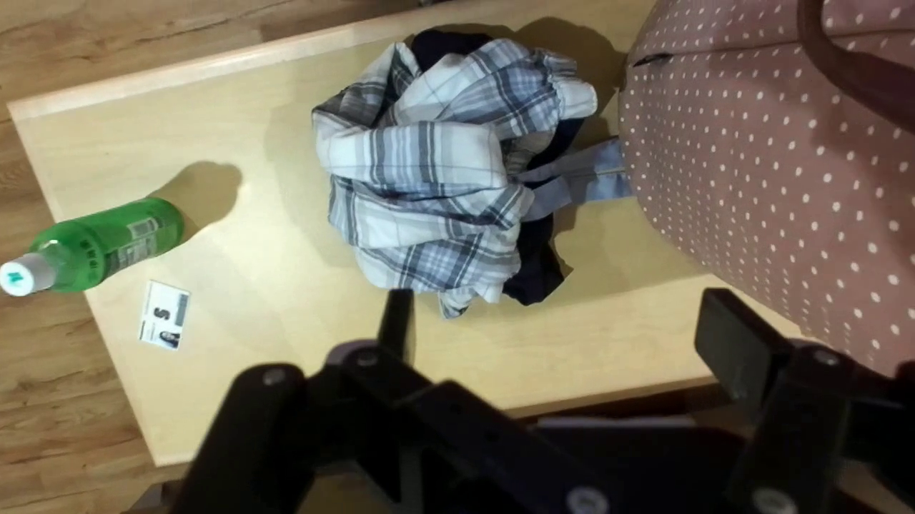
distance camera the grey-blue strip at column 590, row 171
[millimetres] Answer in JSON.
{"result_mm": 597}
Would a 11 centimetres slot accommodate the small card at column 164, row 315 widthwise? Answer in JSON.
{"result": true}
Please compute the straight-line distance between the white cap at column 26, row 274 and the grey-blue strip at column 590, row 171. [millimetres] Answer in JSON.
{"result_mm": 544}
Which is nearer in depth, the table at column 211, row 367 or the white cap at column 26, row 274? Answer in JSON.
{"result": "white cap"}
